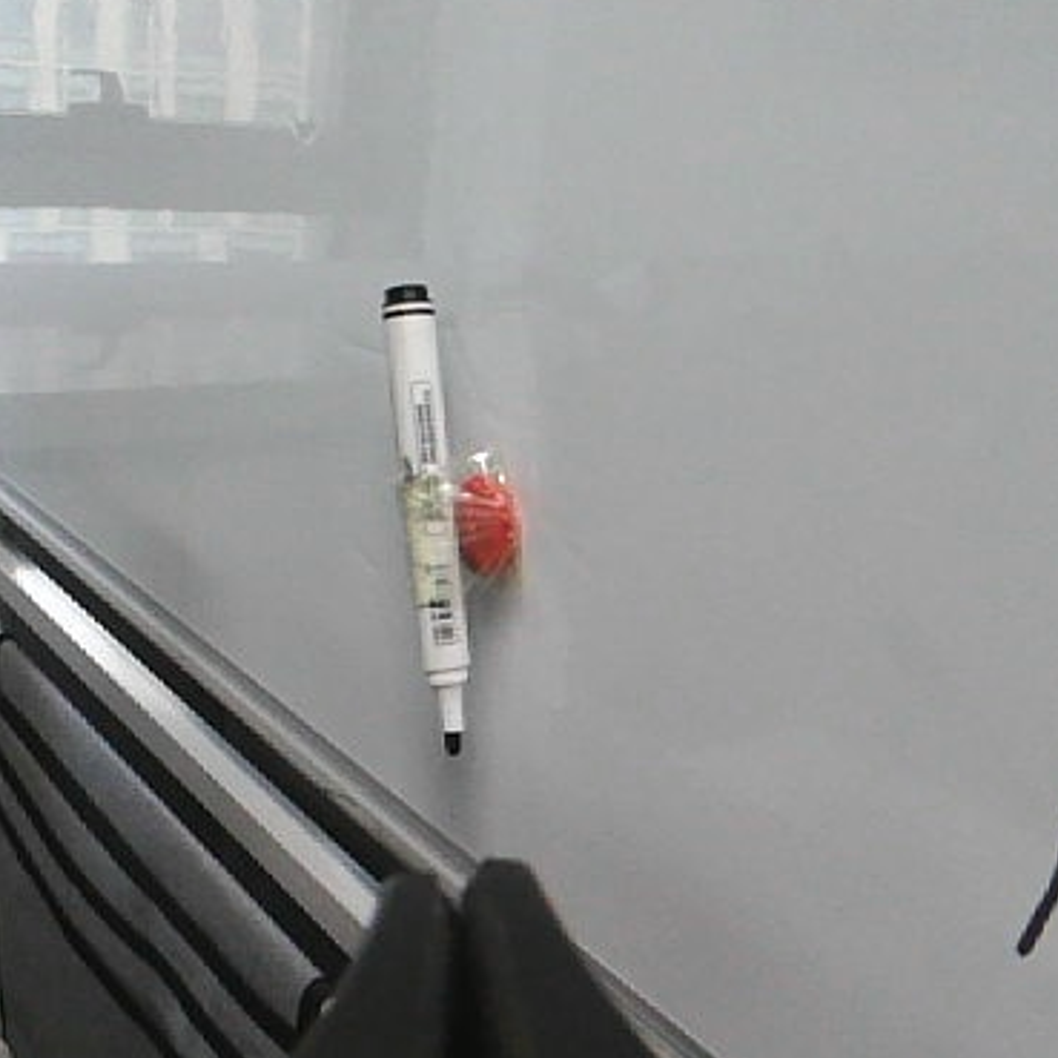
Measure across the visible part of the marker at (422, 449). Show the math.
Physical size ≈ 13.5 cm
Edge pixels: (405, 284), (455, 751)
Size in pixels = sqrt((455 - 405)^2 + (751 - 284)^2) = 470 px
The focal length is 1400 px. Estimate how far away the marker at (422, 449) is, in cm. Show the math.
Distance from the camera = focal length * physical size / size in pixels = 1400 * 13.5 / 470 = 40.2 cm
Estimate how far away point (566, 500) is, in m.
0.38
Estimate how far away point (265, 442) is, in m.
0.52
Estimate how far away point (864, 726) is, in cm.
30.2
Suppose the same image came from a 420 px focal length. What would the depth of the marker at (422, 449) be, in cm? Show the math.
Distance from the camera = focal length * physical size / size in pixels = 420 * 13.5 / 470 = 12.1 cm
